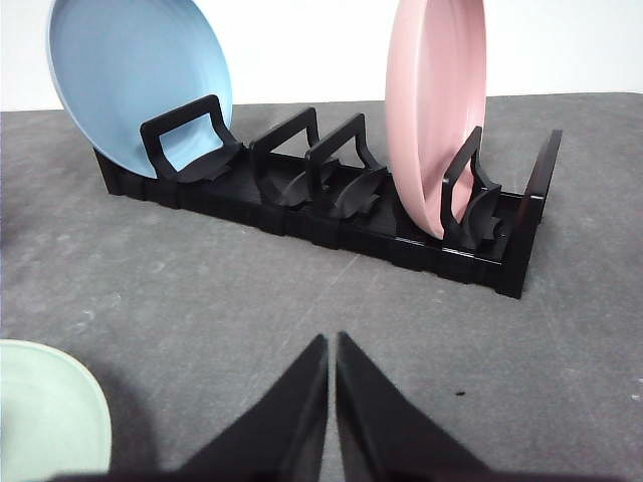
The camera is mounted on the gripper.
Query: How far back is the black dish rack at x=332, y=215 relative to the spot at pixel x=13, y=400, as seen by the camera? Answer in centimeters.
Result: 11.8
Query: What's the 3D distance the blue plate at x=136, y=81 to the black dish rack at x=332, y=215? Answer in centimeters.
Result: 24.5
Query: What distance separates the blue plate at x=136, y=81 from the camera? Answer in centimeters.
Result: 44.4
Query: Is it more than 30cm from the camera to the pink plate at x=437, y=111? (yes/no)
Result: yes
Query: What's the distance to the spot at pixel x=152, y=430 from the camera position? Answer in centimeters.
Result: 23.9
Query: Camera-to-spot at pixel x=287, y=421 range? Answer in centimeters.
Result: 8.0
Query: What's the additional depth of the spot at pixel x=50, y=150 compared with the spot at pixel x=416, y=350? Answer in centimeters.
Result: 30.3
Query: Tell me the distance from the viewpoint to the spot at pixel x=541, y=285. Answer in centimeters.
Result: 32.2
